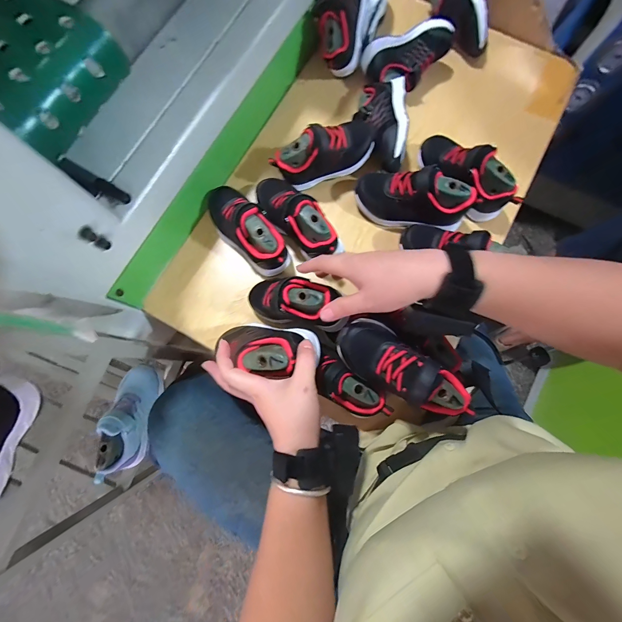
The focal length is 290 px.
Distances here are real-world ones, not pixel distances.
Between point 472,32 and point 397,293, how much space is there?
1.931 feet

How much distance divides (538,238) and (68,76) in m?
1.66

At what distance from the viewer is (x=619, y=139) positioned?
836 mm

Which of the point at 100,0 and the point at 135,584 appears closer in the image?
the point at 100,0

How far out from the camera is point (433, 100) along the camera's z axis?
56.4cm

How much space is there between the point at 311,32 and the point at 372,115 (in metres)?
0.20

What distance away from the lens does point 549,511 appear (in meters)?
0.18

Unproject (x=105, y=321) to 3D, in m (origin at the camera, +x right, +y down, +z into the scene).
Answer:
(-0.306, 0.016, 0.437)

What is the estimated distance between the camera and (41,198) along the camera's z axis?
0.27m

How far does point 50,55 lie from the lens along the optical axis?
27.4 centimetres

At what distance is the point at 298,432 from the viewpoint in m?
0.30

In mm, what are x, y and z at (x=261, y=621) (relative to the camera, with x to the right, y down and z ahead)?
(-44, 278, 263)

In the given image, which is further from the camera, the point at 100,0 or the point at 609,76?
the point at 609,76

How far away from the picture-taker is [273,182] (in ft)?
1.58

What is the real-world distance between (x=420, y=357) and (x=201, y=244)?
0.39 metres

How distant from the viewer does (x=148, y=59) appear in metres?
0.42

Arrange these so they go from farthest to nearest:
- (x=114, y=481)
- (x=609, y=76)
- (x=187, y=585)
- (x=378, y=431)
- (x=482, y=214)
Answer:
(x=187, y=585)
(x=609, y=76)
(x=114, y=481)
(x=482, y=214)
(x=378, y=431)

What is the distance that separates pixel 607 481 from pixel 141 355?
0.52m

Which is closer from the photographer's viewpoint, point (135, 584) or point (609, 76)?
point (609, 76)

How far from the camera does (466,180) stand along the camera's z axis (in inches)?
17.74

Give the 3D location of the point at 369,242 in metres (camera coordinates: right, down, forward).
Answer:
(0.099, -0.116, 0.498)

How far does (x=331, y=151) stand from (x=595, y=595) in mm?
502

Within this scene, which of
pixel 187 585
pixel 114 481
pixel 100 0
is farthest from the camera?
pixel 187 585
